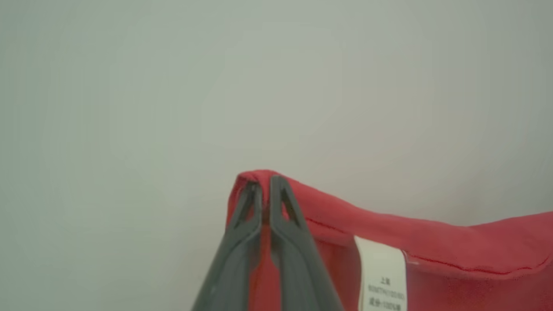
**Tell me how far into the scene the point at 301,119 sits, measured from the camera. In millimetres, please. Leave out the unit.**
301

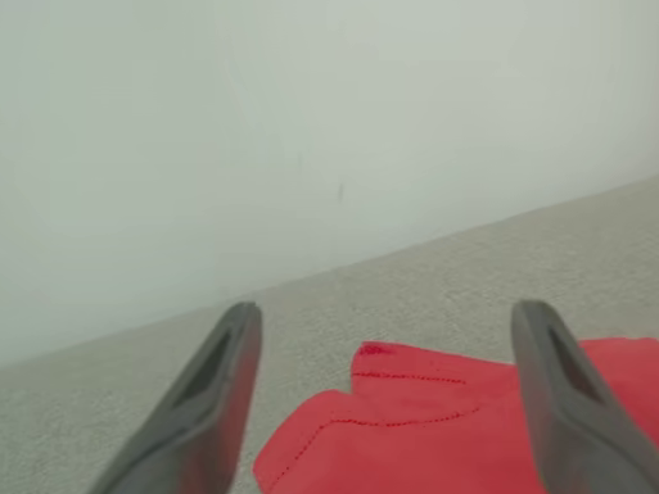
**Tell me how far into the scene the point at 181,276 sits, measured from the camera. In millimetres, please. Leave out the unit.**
567

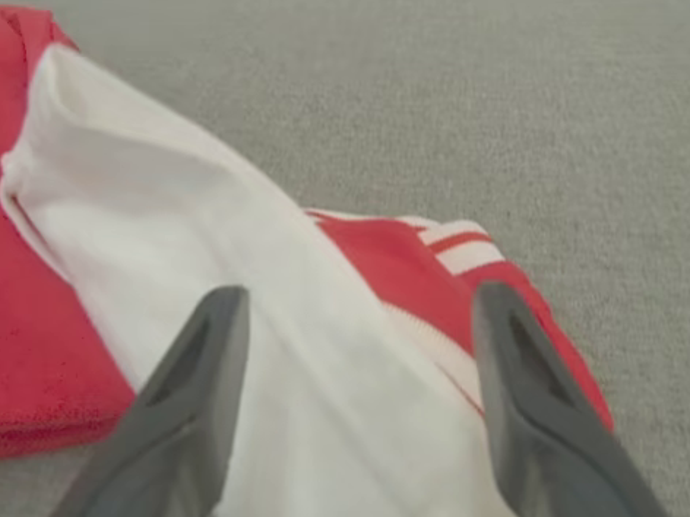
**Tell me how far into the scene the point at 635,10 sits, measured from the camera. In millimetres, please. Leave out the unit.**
377

